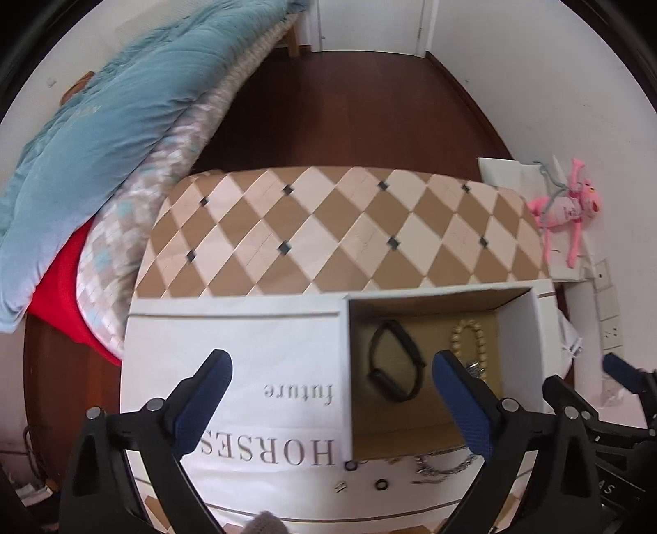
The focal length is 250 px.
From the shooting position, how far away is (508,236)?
0.27 m

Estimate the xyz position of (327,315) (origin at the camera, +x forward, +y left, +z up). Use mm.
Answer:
(249, 3, -36)

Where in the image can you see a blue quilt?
(103, 136)

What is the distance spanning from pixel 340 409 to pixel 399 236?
0.642 ft

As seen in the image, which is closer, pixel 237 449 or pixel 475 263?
pixel 237 449

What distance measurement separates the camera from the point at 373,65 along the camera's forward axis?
1302 mm

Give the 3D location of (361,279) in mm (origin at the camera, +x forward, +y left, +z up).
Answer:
(261, -33, 0)

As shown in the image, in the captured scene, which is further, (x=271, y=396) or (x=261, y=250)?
(x=261, y=250)

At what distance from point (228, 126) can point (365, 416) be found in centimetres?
136.2

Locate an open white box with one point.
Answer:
(344,370)

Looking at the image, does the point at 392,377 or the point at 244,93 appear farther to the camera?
the point at 244,93

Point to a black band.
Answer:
(394, 362)

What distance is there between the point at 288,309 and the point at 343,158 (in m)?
0.85

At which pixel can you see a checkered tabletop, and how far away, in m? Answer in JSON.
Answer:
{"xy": [349, 234], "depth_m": 0.280}

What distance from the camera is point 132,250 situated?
30.0cm

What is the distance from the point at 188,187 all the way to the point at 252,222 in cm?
14.2

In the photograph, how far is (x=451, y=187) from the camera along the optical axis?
302 mm

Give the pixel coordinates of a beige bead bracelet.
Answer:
(468, 347)

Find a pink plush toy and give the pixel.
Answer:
(567, 214)

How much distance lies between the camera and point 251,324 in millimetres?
248

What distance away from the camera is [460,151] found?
0.95 metres

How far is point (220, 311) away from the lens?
0.830 ft

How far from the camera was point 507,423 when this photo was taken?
54mm
